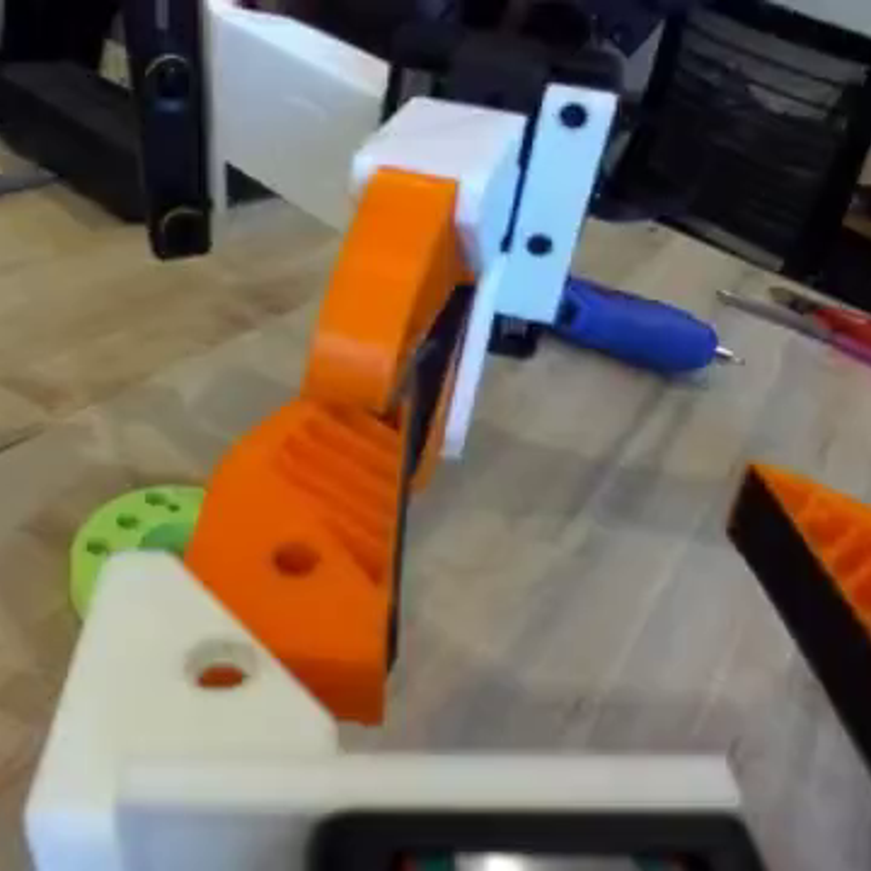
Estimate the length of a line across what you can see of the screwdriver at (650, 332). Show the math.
Real span ≈ 4.6 cm
Edges: (639, 367), (660, 302)
Span in the image = √((660 − 639)² + (367 − 302)²) = 68 px
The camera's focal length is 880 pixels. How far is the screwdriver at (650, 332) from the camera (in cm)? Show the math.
Depth = focal length × real span ÷ span in the image = 880 × 4.6 ÷ 68 = 59.5 cm
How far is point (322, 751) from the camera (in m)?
0.093
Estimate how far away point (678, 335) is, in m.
0.609
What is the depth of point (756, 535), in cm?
15.8
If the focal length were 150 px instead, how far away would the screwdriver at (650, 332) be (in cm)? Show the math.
Depth = focal length × real span ÷ span in the image = 150 × 4.6 ÷ 68 = 10.1 cm
